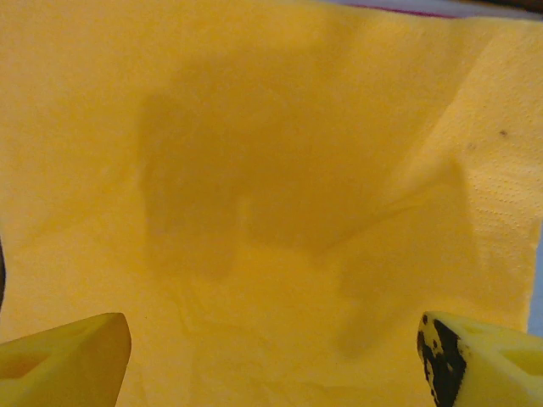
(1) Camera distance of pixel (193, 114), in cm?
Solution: Around 10.7 cm.
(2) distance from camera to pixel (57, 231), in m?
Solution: Roughly 0.127 m from the viewpoint.
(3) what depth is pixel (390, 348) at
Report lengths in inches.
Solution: About 4.6 in.
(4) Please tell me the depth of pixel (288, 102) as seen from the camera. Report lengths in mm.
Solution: It's 105 mm away.
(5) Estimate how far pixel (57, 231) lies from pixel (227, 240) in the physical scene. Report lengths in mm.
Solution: Around 67 mm.
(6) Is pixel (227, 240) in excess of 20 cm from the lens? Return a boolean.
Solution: False
